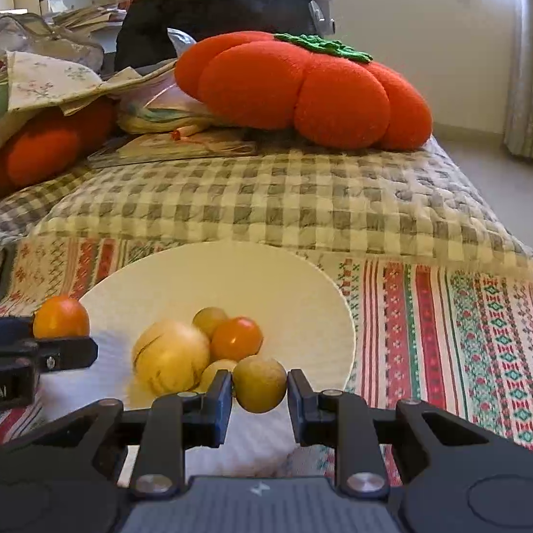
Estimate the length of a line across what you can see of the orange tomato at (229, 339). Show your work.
Physical span ≈ 3.4 cm
Edge pixels: (211, 339), (262, 339)
Span in the image = 262 − 211 = 51 px
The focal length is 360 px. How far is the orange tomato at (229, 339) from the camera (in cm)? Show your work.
Distance = focal length × physical span ÷ span in the image = 360 × 3.4 ÷ 51 = 24.0 cm
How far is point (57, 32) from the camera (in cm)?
71.5
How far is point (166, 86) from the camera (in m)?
0.529
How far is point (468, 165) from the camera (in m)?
1.501
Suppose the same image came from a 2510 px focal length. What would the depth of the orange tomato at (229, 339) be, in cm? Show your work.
Distance = focal length × physical span ÷ span in the image = 2510 × 3.4 ÷ 51 = 167.3 cm
